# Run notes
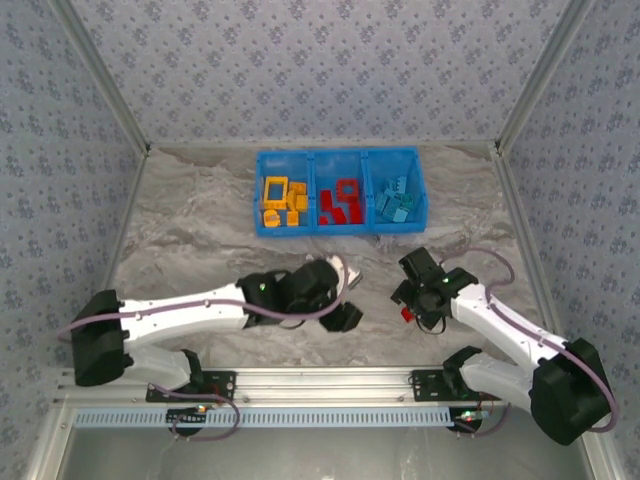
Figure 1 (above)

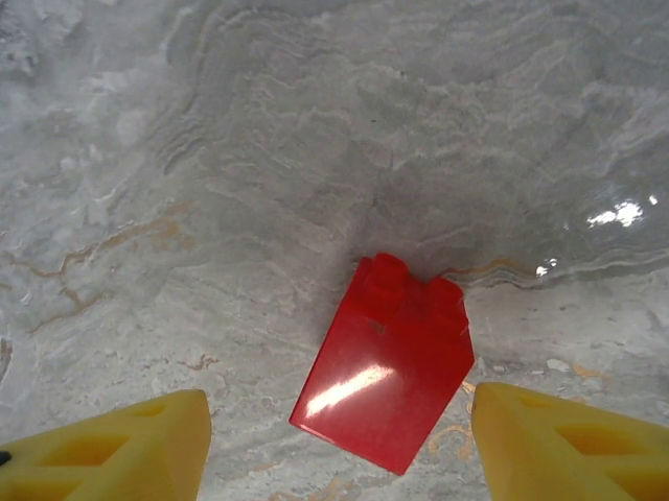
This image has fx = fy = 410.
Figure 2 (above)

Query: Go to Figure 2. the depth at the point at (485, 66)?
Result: 97mm.
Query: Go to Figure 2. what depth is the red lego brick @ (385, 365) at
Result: 91mm.
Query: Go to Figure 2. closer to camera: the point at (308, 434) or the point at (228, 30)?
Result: The point at (228, 30).
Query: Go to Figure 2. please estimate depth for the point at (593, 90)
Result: 94mm.
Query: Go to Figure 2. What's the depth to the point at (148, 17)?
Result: 110mm.
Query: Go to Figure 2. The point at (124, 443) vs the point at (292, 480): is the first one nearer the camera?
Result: Yep.
